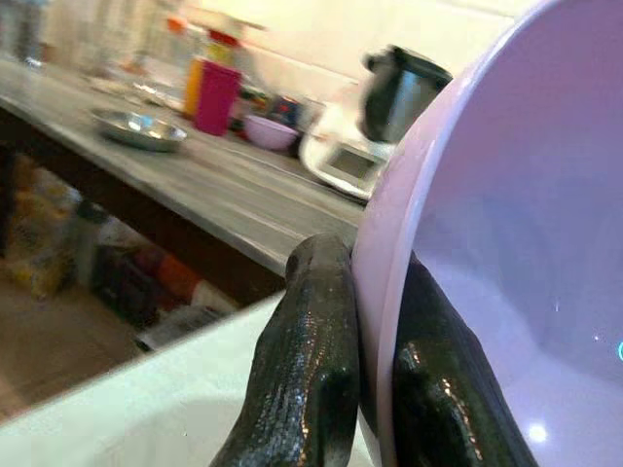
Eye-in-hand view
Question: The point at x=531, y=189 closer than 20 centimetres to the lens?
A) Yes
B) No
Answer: A

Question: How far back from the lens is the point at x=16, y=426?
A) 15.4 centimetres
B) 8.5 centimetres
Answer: A

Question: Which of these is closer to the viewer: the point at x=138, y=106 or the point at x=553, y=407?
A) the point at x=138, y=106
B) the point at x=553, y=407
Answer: B

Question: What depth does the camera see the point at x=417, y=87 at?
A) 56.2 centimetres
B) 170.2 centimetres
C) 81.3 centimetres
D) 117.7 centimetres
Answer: C

